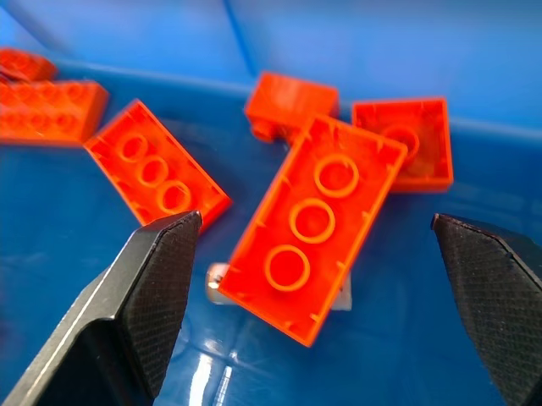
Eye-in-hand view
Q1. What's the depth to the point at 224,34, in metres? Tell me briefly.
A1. Looking through the camera, the point at 224,34 is about 0.137 m away.

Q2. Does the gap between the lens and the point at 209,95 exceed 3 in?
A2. Yes.

